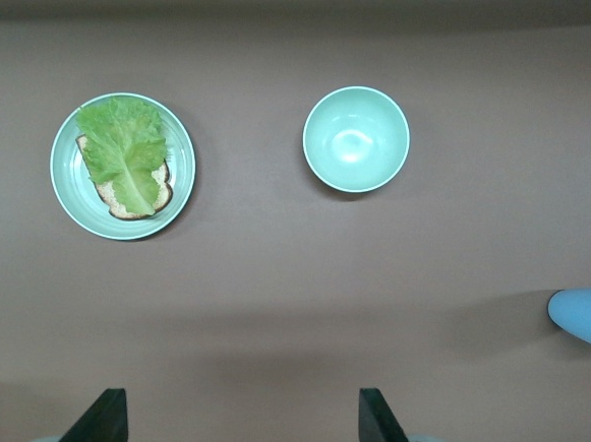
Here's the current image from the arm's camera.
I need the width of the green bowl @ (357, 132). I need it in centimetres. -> 13.3 cm.
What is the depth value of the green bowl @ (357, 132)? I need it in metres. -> 0.532 m.
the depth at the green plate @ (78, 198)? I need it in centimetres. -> 54.6 cm.
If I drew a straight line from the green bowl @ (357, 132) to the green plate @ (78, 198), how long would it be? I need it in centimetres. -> 39.4 cm.
